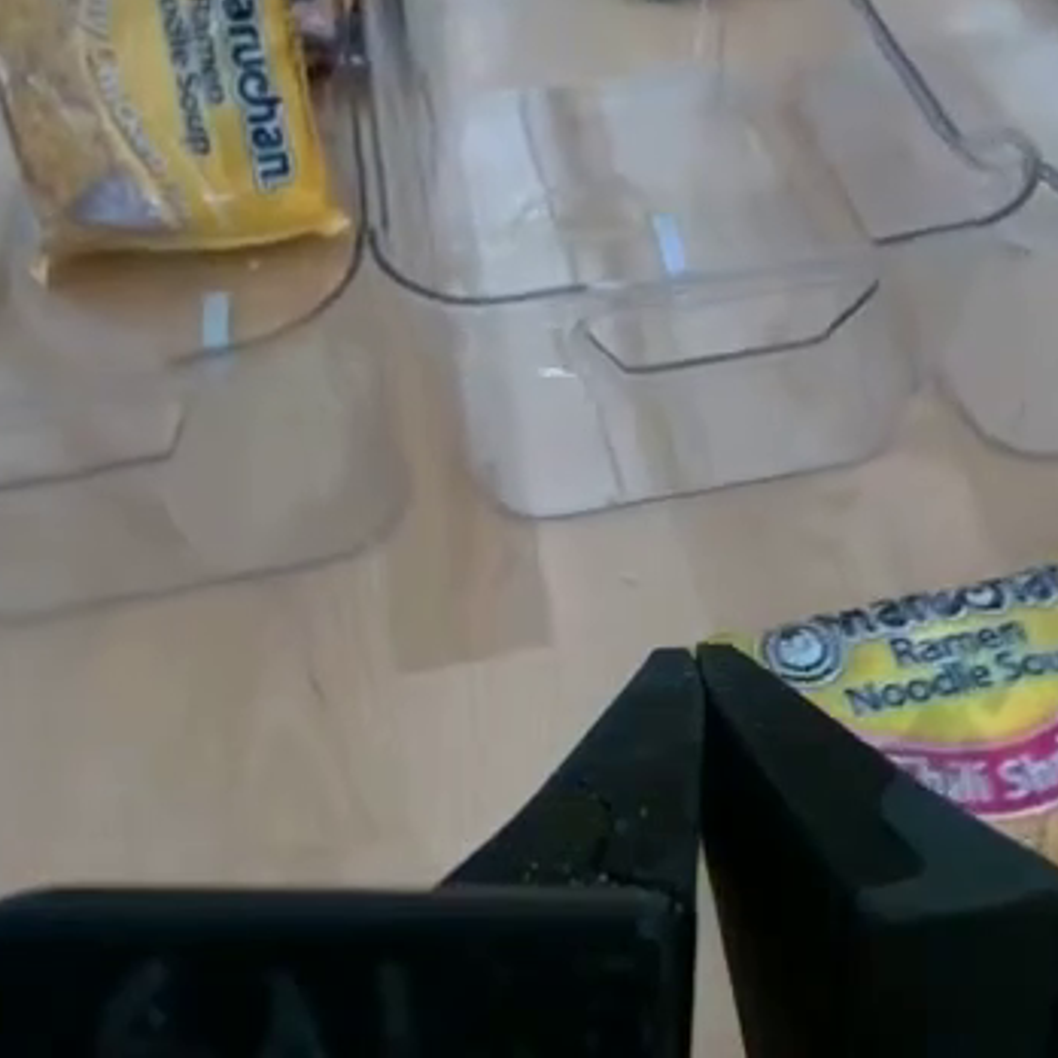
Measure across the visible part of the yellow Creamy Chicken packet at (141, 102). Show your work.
Actual size ~ 10.7 cm
Edge pixels: (4, 112), (307, 92)
Size in pixels = sqrt((307 - 4)**2 + (112 - 92)**2) = 304 px
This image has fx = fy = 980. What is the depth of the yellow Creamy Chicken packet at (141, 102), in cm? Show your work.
Distance from the camera = focal length * actual size / size in pixels = 980 * 10.7 / 304 = 34.5 cm
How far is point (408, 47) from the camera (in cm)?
46.5
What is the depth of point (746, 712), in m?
0.09
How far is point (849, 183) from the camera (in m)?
0.40
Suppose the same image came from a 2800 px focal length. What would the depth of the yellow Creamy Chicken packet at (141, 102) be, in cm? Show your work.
Distance from the camera = focal length * actual size / size in pixels = 2800 * 10.7 / 304 = 98.6 cm
